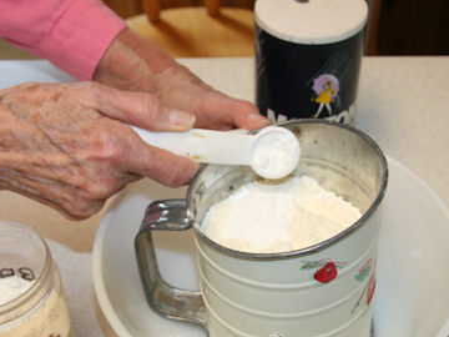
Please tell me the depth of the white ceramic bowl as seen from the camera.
0.728 metres
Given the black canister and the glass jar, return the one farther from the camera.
the black canister
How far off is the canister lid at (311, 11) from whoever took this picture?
0.757 metres
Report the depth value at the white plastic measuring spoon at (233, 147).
0.668 metres
